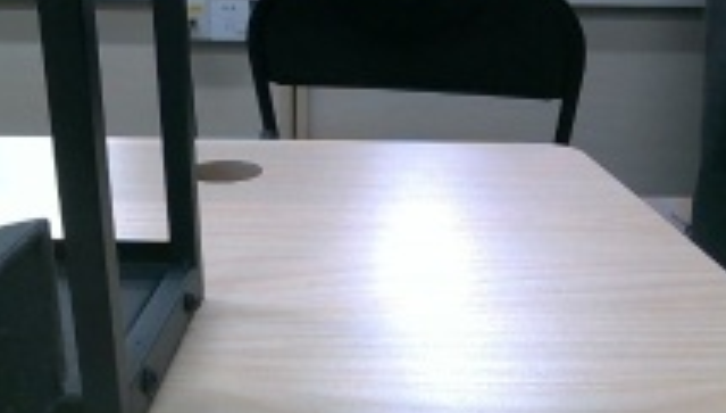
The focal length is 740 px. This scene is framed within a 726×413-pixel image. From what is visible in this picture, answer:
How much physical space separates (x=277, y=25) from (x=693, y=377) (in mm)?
819

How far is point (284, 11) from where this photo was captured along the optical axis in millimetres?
970

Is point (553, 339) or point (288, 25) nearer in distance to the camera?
point (553, 339)

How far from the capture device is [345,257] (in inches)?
13.47

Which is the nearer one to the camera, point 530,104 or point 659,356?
point 659,356

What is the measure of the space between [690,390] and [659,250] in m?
0.130

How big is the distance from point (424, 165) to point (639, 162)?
4.258ft

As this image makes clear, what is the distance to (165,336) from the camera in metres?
0.243

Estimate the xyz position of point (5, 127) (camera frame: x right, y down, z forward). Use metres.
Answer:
(-0.781, -0.171, 1.596)

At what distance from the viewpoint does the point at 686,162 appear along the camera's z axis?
1663 millimetres

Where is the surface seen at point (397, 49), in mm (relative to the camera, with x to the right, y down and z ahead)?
(43, -202, 966)

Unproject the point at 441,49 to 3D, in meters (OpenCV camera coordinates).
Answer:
(0.099, -0.200, 0.957)

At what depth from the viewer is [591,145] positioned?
5.390 ft

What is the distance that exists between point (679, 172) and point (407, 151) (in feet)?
4.350

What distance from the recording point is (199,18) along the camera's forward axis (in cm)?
153.8

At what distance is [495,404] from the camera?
0.234 meters

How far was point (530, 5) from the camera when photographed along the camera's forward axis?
2.976ft

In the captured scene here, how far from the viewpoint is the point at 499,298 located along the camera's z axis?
30.8cm

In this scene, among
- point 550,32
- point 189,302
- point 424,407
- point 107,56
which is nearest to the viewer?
point 424,407

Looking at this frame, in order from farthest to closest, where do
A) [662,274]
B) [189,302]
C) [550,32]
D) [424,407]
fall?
[550,32] > [662,274] > [189,302] > [424,407]

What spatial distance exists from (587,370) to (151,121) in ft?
4.821

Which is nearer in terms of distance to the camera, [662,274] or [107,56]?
[662,274]

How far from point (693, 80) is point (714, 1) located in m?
0.320
